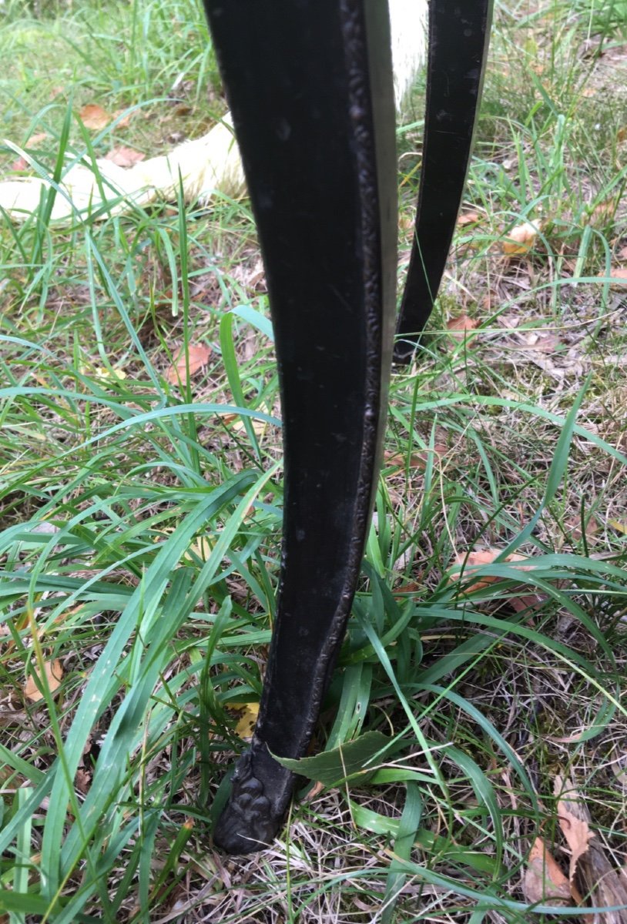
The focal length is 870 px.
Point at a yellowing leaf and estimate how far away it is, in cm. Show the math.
Position in the image: (544, 878)
Edge pixels: (534, 841), (557, 906)
Apparent size = √((557 − 534)² + (906 − 841)²) = 69 px
Physical size ≈ 3.7 cm
Distance from the camera = focal length × physical size / apparent size = 870 × 3.7 / 69 = 46.7 cm
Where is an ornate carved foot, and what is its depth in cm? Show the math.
Position in the image: (254, 803)
Edge pixels: (236, 853), (266, 749)
Apparent size = √((266 − 236)² + (853 − 749)²) = 108 px
Physical size ≈ 6.1 cm
Distance from the camera = focal length × physical size / apparent size = 870 × 6.1 / 108 = 49.1 cm
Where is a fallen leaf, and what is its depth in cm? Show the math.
Position in the image: (571, 822)
Edge pixels: (561, 776), (573, 878)
Apparent size = √((573 − 561)² + (878 − 776)²) = 103 px
Physical size ≈ 5.6 cm
Distance from the camera = focal length × physical size / apparent size = 870 × 5.6 / 103 = 47.3 cm
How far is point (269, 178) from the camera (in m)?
0.325
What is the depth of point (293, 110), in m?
0.312
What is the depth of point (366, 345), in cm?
35.2
